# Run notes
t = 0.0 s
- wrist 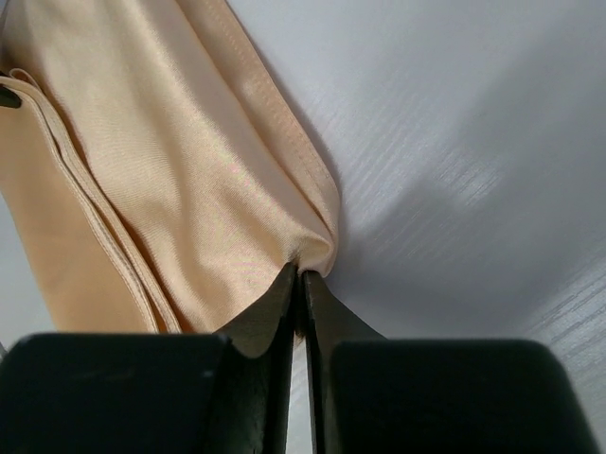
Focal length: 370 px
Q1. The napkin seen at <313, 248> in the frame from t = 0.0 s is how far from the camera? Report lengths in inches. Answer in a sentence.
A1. The napkin seen at <313, 248> in the frame from t = 0.0 s sits about 5.4 in away.

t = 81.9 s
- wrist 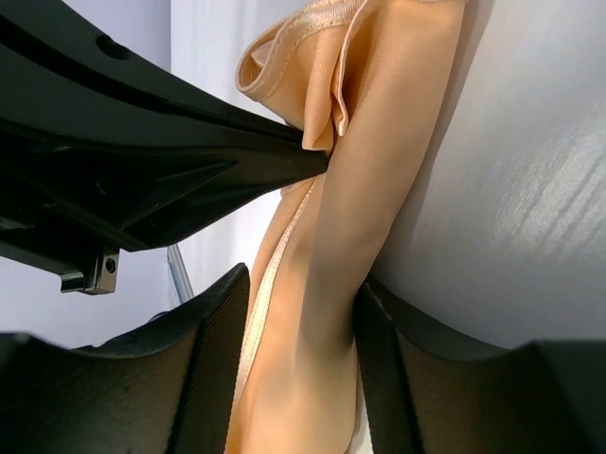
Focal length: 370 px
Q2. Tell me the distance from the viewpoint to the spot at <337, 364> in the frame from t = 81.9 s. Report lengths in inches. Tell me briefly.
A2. Looks like 5.3 in.

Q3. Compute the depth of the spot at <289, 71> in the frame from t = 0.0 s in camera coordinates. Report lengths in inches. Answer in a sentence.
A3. I'd say 5.6 in.

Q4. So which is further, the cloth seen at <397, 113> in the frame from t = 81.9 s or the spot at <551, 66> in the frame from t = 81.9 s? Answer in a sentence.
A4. I think the cloth seen at <397, 113> in the frame from t = 81.9 s.

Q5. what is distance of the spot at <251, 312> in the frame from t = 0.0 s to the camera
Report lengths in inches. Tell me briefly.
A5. Somewhere near 3.7 in.

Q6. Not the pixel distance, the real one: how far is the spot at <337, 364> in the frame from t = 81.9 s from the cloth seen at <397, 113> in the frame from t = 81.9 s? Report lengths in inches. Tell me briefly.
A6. Somewhere around 3.5 in.

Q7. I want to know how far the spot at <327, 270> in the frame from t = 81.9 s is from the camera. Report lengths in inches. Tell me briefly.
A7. 4.8 in from the camera.

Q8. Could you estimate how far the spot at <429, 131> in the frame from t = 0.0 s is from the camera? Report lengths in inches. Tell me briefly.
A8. 4.8 in, roughly.

